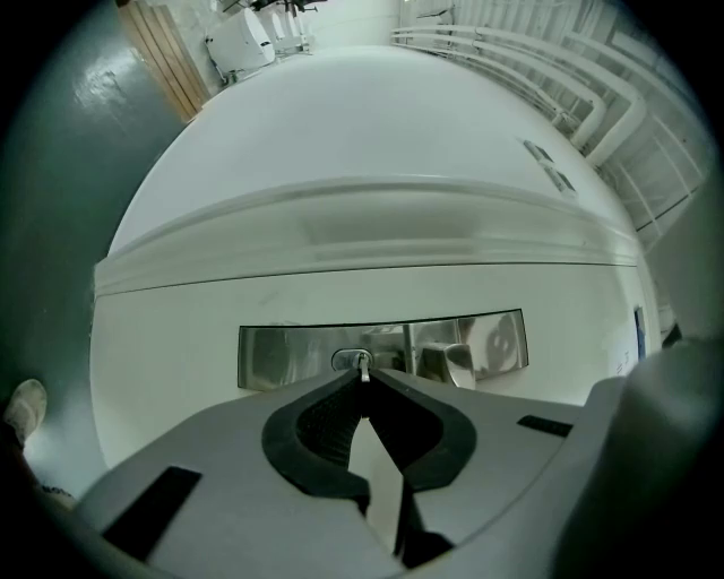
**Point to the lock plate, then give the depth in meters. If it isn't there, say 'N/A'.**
(382, 348), 0.149 metres

